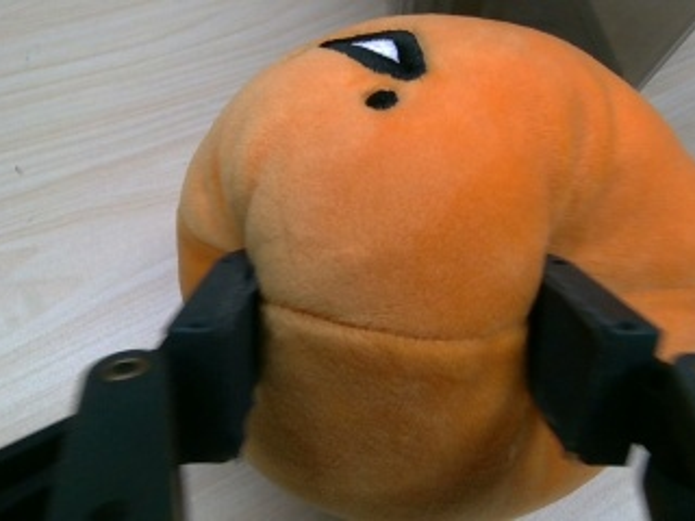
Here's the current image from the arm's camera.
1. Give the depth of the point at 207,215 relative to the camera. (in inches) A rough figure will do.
4 in
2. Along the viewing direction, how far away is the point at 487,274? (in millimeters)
76 mm
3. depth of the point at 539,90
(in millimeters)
87 mm
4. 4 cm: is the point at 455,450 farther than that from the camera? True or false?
true
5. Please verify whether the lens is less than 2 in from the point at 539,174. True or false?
false
